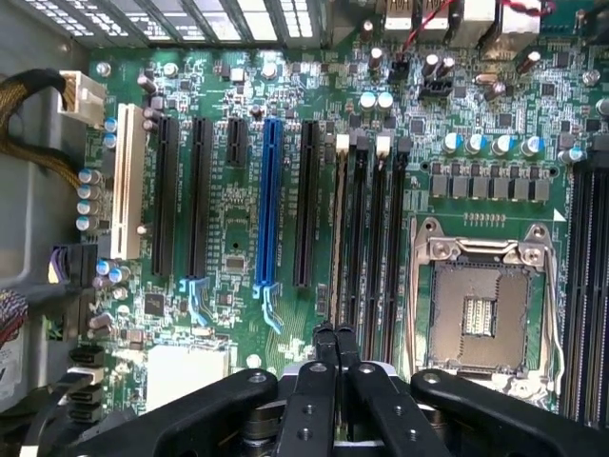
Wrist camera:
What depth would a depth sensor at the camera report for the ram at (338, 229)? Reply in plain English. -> Seen from the camera, the ram at (338, 229) lies at a depth of 204 mm.
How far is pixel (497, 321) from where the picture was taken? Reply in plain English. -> Pixel (497, 321) sits 198 mm from the camera.
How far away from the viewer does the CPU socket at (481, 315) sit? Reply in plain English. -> Seen from the camera, the CPU socket at (481, 315) lies at a depth of 199 mm.
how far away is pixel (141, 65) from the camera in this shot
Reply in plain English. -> Looking through the camera, pixel (141, 65) is about 219 mm away.
